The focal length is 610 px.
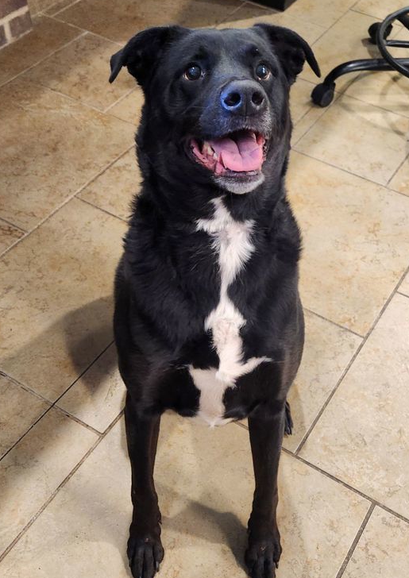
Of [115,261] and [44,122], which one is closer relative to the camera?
[115,261]

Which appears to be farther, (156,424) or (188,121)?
(156,424)

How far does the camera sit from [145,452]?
128 cm

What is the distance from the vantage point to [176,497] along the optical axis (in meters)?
1.48

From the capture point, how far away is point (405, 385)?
5.58 feet

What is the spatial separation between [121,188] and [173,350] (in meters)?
1.15

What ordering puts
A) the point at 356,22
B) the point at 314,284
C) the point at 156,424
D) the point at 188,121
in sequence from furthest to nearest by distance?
the point at 356,22 → the point at 314,284 → the point at 156,424 → the point at 188,121

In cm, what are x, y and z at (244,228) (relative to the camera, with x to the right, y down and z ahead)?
(8, -12, 115)

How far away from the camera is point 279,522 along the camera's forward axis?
1443 mm

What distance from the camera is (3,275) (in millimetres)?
1911

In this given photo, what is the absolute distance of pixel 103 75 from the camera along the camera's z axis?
2566 millimetres

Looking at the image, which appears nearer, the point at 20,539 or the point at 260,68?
the point at 260,68

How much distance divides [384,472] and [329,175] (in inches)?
44.8

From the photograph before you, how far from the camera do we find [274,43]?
4.16ft

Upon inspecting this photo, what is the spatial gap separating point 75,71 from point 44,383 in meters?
1.49

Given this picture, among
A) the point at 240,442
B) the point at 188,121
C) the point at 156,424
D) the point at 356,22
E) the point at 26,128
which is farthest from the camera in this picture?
the point at 356,22

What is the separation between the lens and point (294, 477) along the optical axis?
1516 millimetres

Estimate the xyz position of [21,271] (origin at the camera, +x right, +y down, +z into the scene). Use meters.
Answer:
(-0.57, -0.06, 1.92)

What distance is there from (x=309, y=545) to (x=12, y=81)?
2.12 metres

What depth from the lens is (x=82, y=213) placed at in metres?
2.08

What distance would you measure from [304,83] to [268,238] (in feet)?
5.35

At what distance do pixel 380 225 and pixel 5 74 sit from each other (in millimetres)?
1670

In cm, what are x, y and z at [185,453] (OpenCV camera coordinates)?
(-5, 42, 156)
